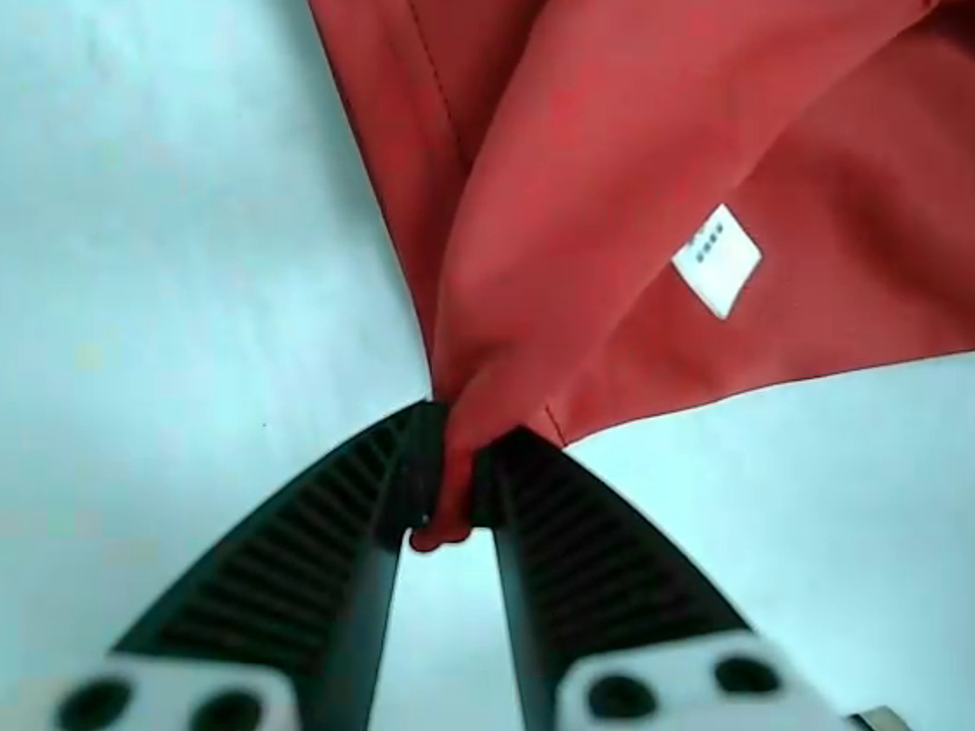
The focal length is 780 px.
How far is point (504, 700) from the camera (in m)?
0.22
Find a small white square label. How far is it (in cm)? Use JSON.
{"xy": [716, 258], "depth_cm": 16.3}
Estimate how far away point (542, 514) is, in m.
0.11
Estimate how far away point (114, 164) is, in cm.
17.2
